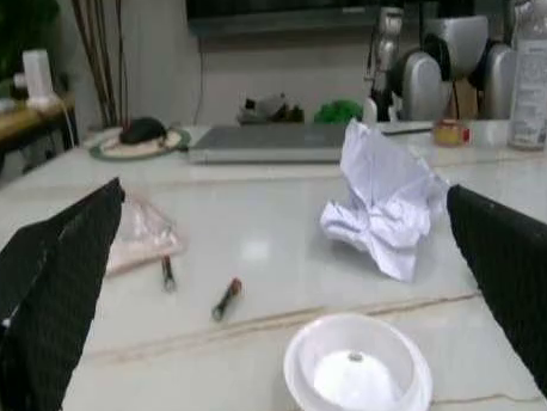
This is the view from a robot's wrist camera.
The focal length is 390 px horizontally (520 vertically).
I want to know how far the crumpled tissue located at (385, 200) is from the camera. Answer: About 44.6 cm.
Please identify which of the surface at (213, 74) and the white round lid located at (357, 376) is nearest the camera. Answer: It looks like the white round lid located at (357, 376) is nearer.
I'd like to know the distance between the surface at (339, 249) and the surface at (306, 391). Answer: approx 18.8 cm
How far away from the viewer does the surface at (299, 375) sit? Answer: 25.8 cm from the camera.
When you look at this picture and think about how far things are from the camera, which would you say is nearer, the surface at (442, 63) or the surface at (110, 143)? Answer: The surface at (110, 143), by the look of it.
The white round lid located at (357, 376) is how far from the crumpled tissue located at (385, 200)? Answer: Estimated: 20.5 cm.
